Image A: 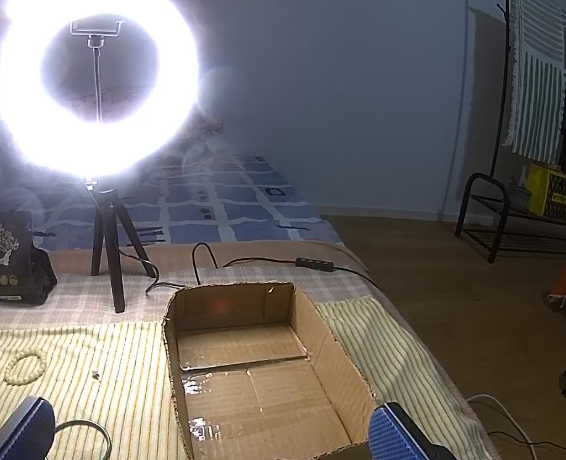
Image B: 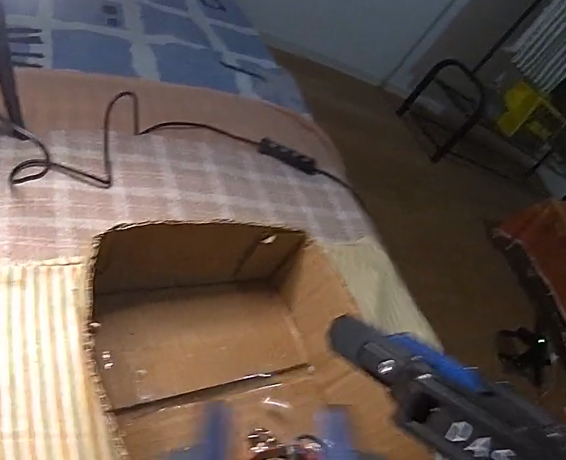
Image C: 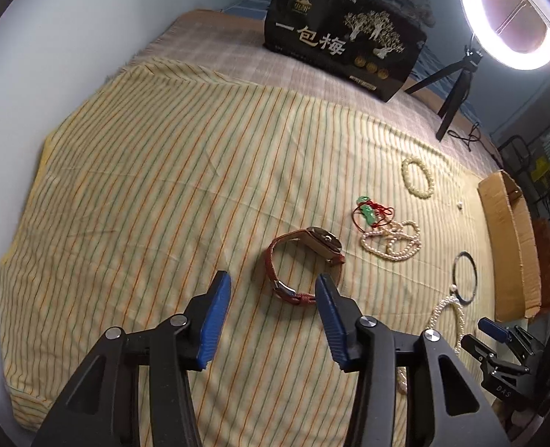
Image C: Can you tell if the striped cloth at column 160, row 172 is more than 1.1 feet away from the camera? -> no
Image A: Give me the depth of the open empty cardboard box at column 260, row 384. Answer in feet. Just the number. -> 1.3
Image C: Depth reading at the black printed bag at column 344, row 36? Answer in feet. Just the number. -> 0.8
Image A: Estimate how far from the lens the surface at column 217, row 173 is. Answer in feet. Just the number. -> 4.6
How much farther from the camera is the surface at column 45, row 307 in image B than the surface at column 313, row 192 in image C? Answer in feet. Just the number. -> 0.2
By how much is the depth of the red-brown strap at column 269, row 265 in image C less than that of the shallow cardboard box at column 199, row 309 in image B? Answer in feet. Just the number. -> 0.5
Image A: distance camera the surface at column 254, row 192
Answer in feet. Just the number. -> 4.0
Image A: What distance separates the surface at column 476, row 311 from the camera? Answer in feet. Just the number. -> 4.3
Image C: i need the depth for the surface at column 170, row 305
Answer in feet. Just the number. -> 0.5
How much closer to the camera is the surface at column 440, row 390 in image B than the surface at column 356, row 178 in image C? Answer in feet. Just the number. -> 0.3
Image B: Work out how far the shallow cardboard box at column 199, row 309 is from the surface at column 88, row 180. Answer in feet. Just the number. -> 0.5
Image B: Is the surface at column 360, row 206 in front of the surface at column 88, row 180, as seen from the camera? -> no
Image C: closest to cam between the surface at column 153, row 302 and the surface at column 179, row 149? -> surface at column 153, row 302
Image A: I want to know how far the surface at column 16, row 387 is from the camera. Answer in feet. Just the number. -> 1.1
